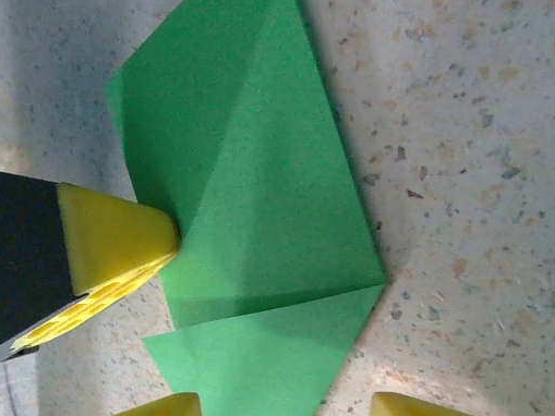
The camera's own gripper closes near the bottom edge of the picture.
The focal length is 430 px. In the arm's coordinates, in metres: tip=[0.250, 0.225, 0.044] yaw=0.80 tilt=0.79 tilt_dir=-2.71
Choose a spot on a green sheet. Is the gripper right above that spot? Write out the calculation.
Green sheet: pixel (275, 279)
Spot straight below the gripper: (370, 362)
Gap right in the image ~ -0.030 m
Gap up in the image ~ 0.020 m
Image right, in the arm's axes = (cos(yaw), sin(yaw)) = (cos(0.80), sin(0.80)) = (0.697, 0.717)
Image up, in the arm's axes = (-sin(yaw), cos(yaw)) = (-0.717, 0.697)
Move = gap right * image right + gap up * image up = -0.030 * (0.697, 0.717) + 0.020 * (-0.717, 0.697) = (-0.035, -0.008) m
New position = tip + move = (0.250, 0.225) + (-0.035, -0.008) = (0.215, 0.217) m
Length of the move = sqrt((-0.035)**2 + (-0.008)**2) = 0.036 m
Lined up (within 0.02 m)? 0.036 >= 0.02, so no
